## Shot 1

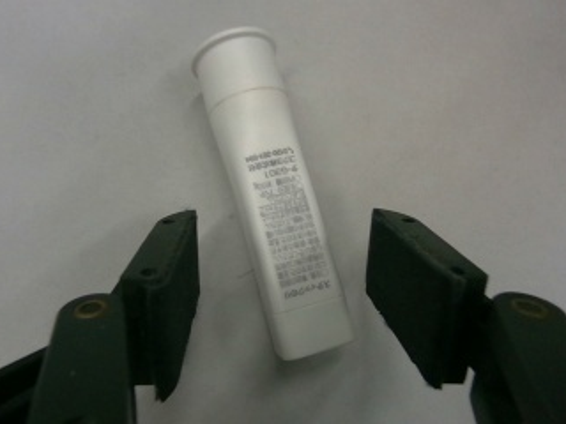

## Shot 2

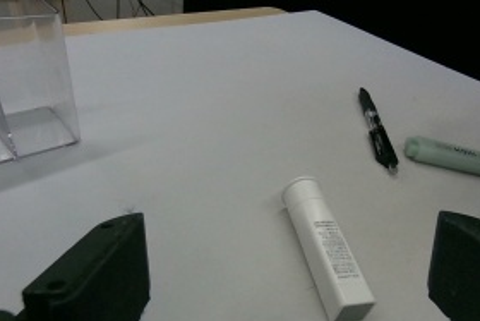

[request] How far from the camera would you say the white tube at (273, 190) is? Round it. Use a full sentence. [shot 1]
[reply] The camera is separated from the white tube at (273, 190) by 4 inches.
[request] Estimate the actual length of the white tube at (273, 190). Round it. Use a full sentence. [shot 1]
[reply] The estimate for the length of the white tube at (273, 190) is 3 inches.
